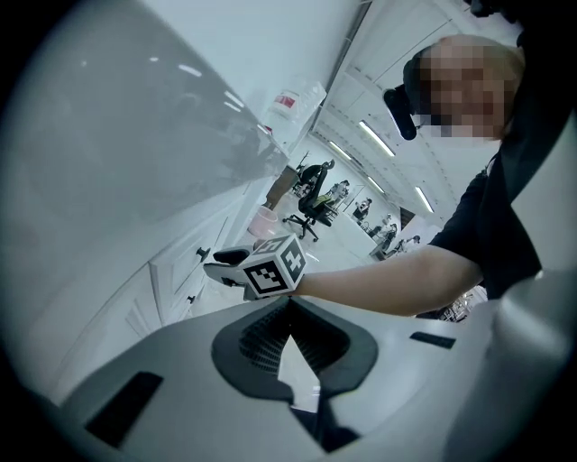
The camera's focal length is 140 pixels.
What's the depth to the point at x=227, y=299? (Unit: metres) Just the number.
0.764

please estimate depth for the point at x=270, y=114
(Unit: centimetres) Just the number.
69.4

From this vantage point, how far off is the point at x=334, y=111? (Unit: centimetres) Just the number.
317.3

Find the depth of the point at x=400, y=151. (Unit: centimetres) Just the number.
277.4

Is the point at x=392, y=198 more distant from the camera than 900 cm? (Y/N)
N

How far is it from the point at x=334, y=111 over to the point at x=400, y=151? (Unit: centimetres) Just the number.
219.5

